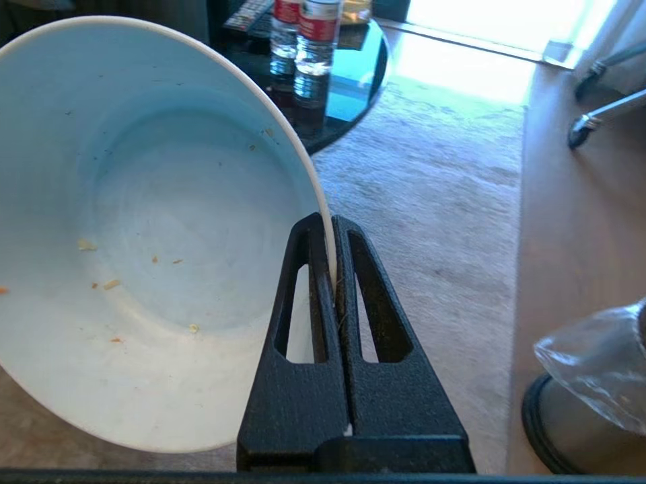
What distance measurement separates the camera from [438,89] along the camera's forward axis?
165.2 cm

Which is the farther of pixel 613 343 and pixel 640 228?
pixel 640 228

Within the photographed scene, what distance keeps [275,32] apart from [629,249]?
3.531 feet

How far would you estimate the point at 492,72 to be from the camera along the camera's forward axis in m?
1.80

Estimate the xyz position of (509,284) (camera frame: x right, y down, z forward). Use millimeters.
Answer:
(441, 101, 1058)

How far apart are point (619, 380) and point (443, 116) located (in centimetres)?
111.3

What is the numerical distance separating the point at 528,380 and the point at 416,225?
0.44m

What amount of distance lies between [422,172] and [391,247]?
1.112 feet

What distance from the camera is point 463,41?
1.97m

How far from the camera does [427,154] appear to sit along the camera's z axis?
1.37m

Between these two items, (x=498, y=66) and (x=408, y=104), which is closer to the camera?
(x=408, y=104)

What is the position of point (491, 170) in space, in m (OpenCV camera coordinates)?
(0.509, -0.218, 1.352)

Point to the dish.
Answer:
(129, 228)

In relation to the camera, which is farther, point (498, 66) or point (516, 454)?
point (498, 66)

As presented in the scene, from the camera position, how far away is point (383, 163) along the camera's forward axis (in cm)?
130.9

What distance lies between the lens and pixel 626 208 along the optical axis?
132.1 cm

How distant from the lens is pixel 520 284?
3.494 feet

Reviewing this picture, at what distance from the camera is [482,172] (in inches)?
52.78

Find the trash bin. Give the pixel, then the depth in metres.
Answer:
(627,389), 0.599 metres
